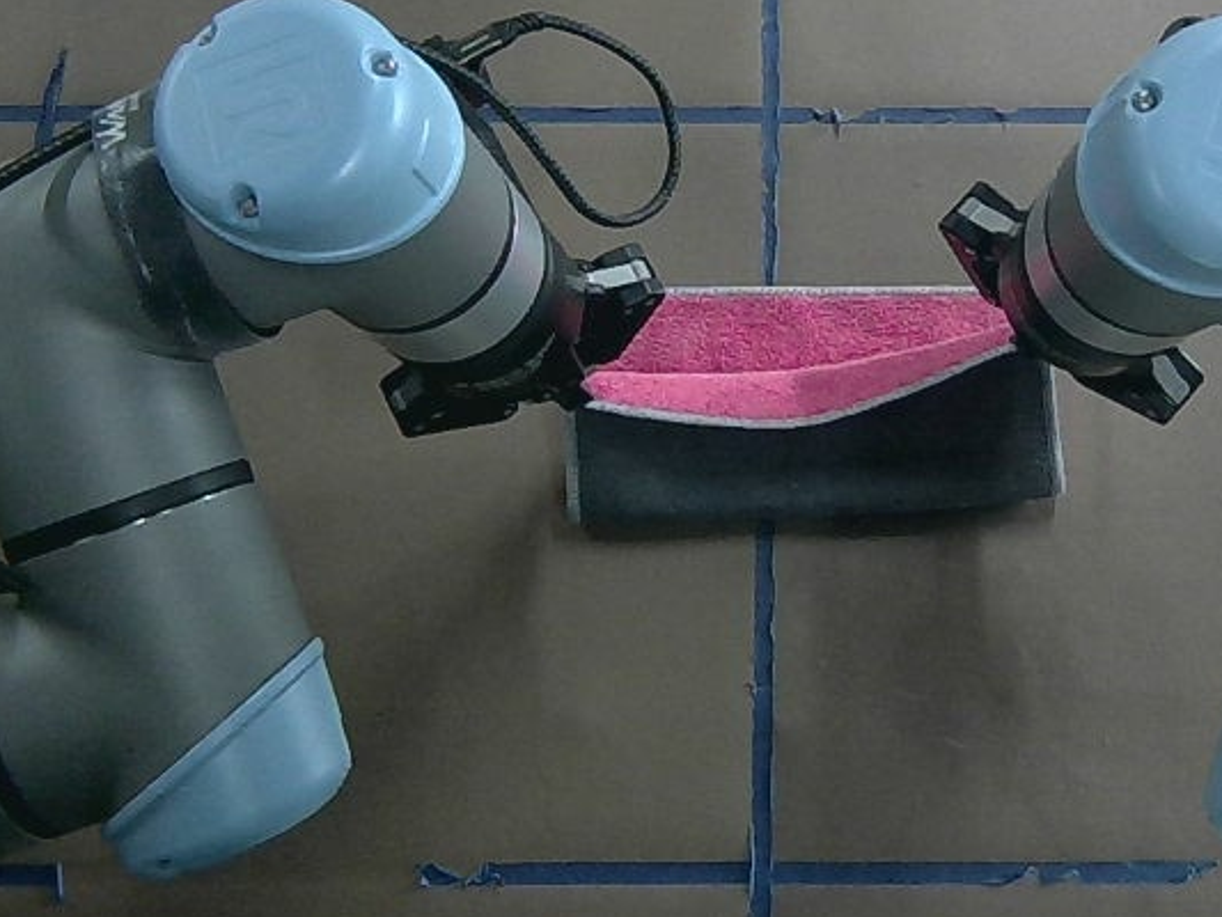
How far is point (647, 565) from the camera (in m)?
0.805
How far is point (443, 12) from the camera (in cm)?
92.1
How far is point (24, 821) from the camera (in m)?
0.470
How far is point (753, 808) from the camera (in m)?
0.766
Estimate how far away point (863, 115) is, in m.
0.896
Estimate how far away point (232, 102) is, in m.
0.446
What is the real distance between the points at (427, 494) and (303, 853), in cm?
18.0
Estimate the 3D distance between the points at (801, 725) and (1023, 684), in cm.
11.1
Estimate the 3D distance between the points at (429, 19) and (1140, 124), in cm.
58.7
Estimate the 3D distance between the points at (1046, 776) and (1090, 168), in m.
0.406
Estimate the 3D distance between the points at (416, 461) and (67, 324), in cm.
36.9
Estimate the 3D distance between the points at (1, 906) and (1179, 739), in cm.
56.2
